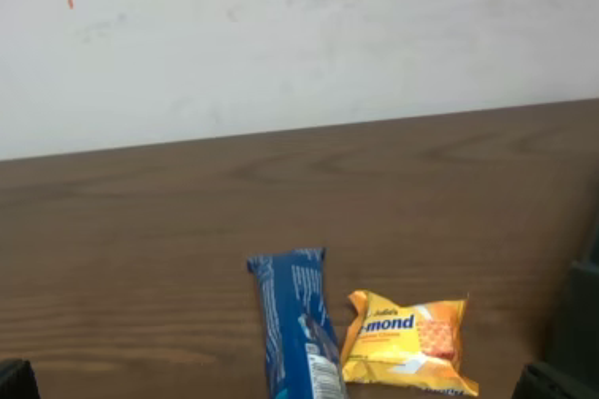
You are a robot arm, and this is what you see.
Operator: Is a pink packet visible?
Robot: no
